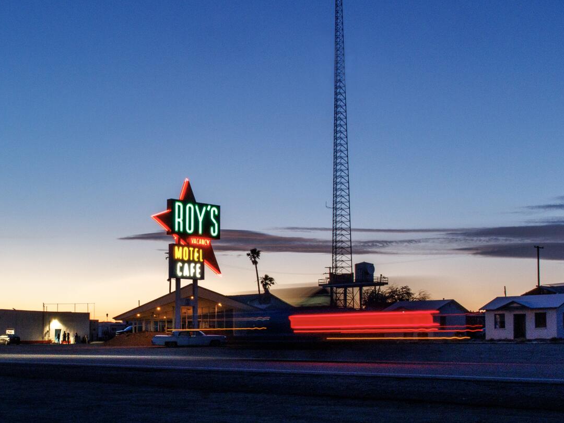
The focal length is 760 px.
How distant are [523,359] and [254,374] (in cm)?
1331

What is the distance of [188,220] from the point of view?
57.3 metres

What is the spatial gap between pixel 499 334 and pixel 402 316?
2701cm

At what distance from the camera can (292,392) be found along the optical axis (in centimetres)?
1560

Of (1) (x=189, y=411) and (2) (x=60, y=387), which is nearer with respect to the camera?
(1) (x=189, y=411)

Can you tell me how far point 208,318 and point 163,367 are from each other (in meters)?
54.4

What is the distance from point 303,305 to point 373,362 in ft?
116

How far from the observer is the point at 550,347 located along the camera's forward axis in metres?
43.0

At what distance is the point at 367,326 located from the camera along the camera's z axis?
45.9 m

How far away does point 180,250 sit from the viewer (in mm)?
56567

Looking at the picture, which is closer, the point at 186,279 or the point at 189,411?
the point at 189,411

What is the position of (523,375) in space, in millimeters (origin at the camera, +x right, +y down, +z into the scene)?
(5747, 3931, 18517)

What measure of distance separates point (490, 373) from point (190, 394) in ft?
26.7

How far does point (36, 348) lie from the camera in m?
57.3

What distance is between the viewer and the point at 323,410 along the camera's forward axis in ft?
40.7

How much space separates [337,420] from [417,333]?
36.9m

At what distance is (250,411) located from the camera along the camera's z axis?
12378mm

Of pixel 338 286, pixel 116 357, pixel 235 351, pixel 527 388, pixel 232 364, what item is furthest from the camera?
pixel 338 286

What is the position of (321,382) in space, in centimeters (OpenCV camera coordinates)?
(89, 390, 1736)

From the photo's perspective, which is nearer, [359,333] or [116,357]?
[116,357]

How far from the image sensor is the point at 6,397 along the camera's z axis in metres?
15.0

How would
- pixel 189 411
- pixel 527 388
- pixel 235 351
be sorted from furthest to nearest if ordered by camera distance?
pixel 235 351 > pixel 527 388 > pixel 189 411

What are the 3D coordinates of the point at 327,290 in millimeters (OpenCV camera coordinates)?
(4312, 7627, 73530)
